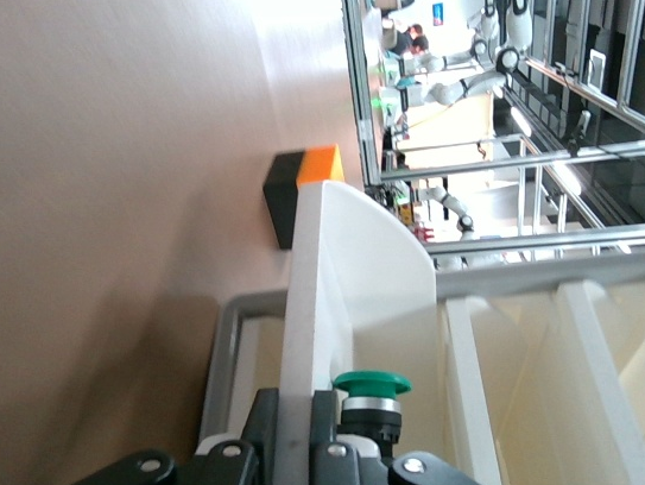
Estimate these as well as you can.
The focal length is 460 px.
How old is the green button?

Can't tell from the photo.

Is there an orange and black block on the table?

Yes, an orange and black block is on the table.

Given the button at [370, 385] and the spot at [120, 113], return the one closer to the camera. Format: JSON

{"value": "button at [370, 385]"}

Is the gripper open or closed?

The gripper is mostly closed, with its fingers around a white divider.

Which one is deeper in the image, the spot at [194, 447] or the spot at [48, 186]? Format: JSON

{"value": "spot at [194, 447]"}

Is the spot at [277, 205] at a shallower depth than the spot at [147, 60]? Format: JSON

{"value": false}

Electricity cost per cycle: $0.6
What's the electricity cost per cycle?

The electricity cost is $0.6 per cycle.

